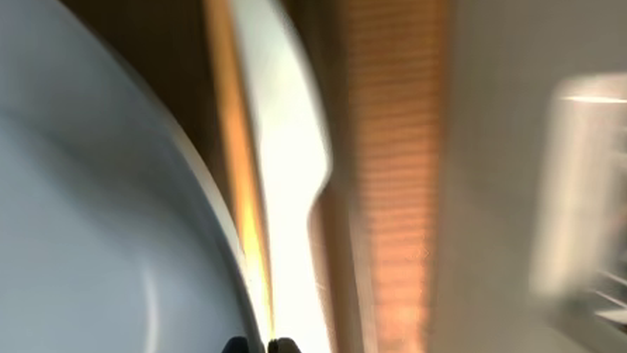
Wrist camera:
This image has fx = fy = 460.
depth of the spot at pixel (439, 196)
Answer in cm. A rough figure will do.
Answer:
18 centimeters
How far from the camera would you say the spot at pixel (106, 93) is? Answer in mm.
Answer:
142 millimeters
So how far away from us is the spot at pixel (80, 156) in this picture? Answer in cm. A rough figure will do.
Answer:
14 centimeters
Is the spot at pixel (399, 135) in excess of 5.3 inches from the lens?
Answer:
yes
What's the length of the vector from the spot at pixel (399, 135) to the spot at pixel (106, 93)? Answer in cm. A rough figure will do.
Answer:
10 centimeters
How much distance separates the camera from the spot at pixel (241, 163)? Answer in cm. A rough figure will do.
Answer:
16 centimeters
